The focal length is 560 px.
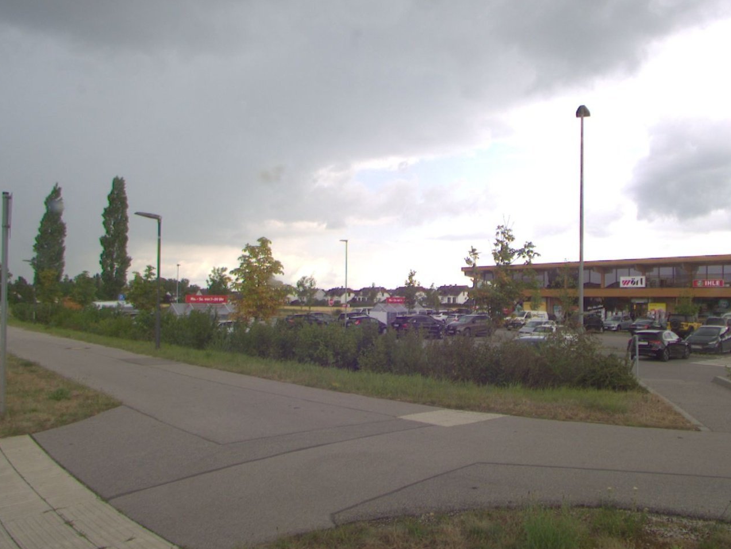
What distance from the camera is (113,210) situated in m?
76.2

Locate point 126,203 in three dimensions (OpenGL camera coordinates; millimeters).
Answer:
(-30928, 8802, -76297)

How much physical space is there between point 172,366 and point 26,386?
13.0 ft

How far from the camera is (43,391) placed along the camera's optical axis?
881 cm

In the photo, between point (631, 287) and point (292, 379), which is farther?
point (631, 287)

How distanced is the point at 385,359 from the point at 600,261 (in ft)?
218

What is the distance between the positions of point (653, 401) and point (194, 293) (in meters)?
35.2

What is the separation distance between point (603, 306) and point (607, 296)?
234 cm

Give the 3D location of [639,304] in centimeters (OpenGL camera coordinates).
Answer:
(3244, -344, -6433)

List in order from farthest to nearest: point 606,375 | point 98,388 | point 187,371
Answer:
1. point 187,371
2. point 606,375
3. point 98,388

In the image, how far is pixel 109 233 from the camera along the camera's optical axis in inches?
2980

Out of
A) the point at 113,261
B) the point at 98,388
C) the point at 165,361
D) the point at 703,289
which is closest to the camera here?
the point at 98,388

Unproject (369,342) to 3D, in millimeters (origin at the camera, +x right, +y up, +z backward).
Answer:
(147, -1982, -17147)

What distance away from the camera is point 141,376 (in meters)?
11.3

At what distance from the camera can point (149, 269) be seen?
120ft

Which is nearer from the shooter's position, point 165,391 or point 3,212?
point 3,212

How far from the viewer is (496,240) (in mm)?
14853

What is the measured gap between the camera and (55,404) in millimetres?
7775

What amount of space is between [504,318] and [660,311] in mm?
56942

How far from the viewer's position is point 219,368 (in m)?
13.0

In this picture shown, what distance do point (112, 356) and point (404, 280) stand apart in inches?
1276

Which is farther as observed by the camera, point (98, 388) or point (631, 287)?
point (631, 287)

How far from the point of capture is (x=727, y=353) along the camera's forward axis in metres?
30.9
